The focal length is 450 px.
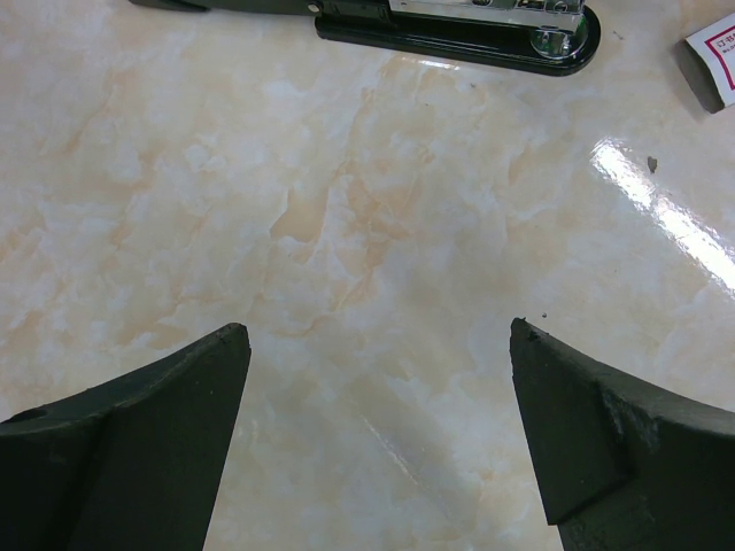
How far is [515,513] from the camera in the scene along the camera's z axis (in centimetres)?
23.1

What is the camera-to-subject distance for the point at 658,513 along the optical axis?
68mm

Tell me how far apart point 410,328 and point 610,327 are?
10.2cm

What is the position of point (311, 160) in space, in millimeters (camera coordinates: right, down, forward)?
(-36, -67, 260)

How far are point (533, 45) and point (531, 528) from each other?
0.25m

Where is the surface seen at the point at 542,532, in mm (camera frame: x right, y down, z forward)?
(87, 132, 228)

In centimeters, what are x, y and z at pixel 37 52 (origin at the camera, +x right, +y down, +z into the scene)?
(-22.8, -15.2, 30.2)

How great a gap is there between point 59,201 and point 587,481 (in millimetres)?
337

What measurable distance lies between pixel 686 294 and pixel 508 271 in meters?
0.09

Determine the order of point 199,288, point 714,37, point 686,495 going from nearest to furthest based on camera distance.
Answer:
1. point 686,495
2. point 714,37
3. point 199,288

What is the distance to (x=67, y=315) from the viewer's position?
0.952 ft

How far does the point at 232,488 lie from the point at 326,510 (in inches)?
2.31

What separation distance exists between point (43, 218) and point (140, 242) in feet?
0.26

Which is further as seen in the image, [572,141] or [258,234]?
[258,234]

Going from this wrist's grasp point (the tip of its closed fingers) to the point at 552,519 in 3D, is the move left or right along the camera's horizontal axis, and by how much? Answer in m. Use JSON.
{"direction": "right", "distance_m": 0.044}

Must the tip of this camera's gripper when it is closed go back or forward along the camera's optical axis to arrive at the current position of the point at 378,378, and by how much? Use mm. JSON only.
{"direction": "forward", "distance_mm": 99}

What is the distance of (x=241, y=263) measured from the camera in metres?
0.27

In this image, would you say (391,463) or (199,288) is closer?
(391,463)

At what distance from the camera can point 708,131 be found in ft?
0.72

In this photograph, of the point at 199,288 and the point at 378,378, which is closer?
the point at 378,378

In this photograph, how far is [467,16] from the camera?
0.738 ft

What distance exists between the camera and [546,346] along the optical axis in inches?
4.58

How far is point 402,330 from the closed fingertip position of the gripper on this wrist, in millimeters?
99

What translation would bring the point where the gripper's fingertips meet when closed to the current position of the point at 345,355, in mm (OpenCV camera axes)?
(-17, 25, 103)

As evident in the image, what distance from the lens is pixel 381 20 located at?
0.24 m

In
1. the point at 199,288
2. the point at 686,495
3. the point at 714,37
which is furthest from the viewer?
the point at 199,288

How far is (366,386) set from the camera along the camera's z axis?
0.817 ft
